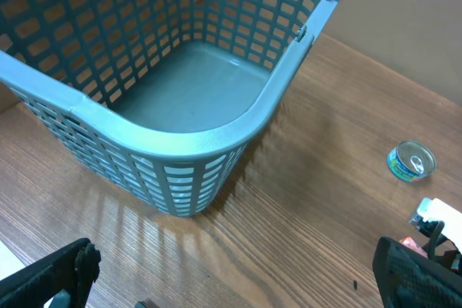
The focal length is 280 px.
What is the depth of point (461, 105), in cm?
65.9
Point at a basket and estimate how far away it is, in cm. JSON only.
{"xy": [151, 78], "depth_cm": 52.0}
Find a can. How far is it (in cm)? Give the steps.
Position in the image: (411, 158)
Opposite edges: (396, 146), (425, 176)
Size in pixels = √((425 - 396)² + (176 - 146)²) = 42 px
True size ≈ 7.1 cm
Depth = focal length × true size / size in pixels = 280 × 7.1 / 42 = 47.3 cm
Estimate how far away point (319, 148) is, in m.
0.532
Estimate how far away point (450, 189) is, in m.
0.522
